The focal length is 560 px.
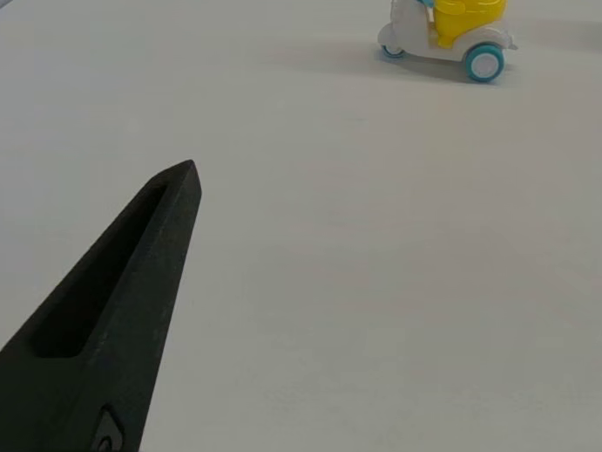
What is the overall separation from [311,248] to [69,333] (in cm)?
17.6

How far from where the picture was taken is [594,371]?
0.20 metres

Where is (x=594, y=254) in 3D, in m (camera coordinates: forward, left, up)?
(0.247, -0.137, -0.013)

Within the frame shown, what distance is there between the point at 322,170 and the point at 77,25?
0.830 feet

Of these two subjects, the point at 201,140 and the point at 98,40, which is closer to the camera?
the point at 201,140

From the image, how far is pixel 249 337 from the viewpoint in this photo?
0.22 m

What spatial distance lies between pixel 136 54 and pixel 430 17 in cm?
20.5

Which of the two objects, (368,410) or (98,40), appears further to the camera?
(98,40)

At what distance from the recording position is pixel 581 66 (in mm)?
384

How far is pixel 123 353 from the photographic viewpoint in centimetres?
8.5

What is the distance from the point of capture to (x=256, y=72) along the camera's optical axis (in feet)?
1.24

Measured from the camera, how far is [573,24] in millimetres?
438

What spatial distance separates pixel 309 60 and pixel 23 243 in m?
0.22

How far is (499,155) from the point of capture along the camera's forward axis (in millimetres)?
306

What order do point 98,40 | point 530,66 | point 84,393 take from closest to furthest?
point 84,393, point 530,66, point 98,40

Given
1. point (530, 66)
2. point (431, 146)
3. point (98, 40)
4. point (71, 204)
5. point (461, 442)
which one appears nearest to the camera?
point (461, 442)

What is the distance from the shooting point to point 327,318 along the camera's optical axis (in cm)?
22.8

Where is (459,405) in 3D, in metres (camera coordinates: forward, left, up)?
(0.197, -0.057, -0.064)

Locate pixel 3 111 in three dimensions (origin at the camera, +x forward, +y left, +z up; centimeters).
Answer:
(34.9, 17.1, 6.7)

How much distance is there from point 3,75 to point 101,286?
34.5cm

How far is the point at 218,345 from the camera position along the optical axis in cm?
22.2

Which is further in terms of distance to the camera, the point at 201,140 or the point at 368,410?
the point at 201,140
